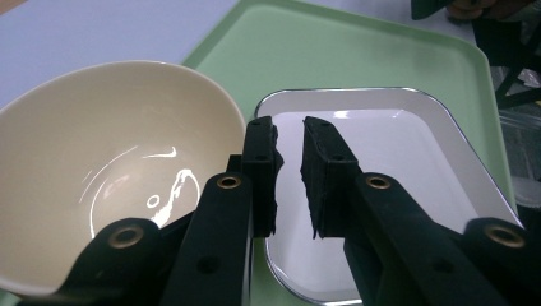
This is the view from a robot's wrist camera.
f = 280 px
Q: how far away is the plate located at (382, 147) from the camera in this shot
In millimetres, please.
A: Roughly 219 millimetres from the viewpoint.
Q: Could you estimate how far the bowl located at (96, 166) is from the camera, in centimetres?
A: 17.6 centimetres from the camera.
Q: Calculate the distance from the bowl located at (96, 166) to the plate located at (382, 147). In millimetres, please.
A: My estimate is 204 millimetres.
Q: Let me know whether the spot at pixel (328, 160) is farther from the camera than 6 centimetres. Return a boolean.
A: true
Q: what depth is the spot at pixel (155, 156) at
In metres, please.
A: About 0.196 metres from the camera.
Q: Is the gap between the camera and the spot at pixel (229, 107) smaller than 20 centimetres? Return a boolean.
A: true
